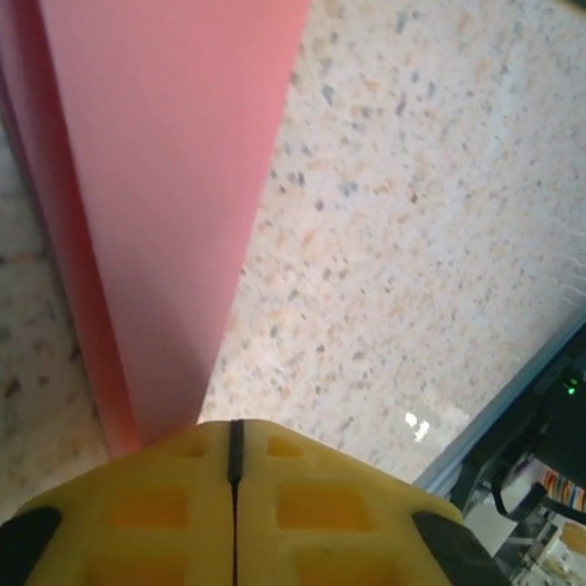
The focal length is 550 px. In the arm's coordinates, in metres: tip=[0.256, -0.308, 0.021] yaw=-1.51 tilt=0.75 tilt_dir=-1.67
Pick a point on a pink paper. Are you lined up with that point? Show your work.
Pink paper: pixel (174, 13)
Where the gripper would land, going straight down: (189, 406)
Error right in the picture ≈ -0.010 m
Error up in the picture ≈ 0.072 m
Picture right, in the arm's axes = (cos(yaw), sin(yaw)) = (cos(-1.51), sin(-1.51)) = (0.061, -0.998)
Picture up, in the arm's axes = (-sin(yaw), cos(yaw)) = (0.998, 0.061)
Move = error right · picture right + error up · picture up = -0.010 · (0.061, -0.998) + 0.072 · (0.998, 0.061) = (0.071, 0.014) m
New position = tip + move = (0.256, -0.308) + (0.071, 0.014) = (0.327, -0.294) m
Distance to move = √(0.071² + 0.014²) = 0.072 m
Lined up (within 0.02 m)? 0.072 ≥ 0.02, so no
